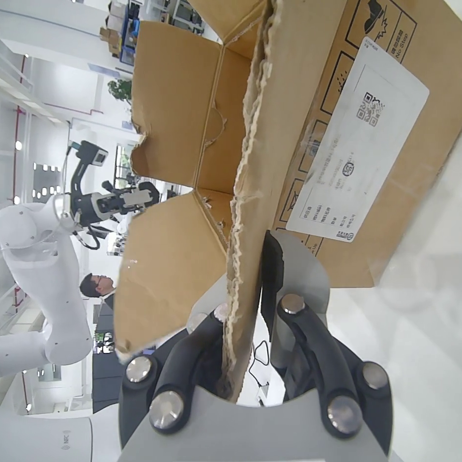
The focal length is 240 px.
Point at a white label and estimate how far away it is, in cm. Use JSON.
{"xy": [382, 100], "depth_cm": 14.7}
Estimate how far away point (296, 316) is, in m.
0.081
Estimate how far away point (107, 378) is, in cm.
462.7
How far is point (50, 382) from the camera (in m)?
4.957
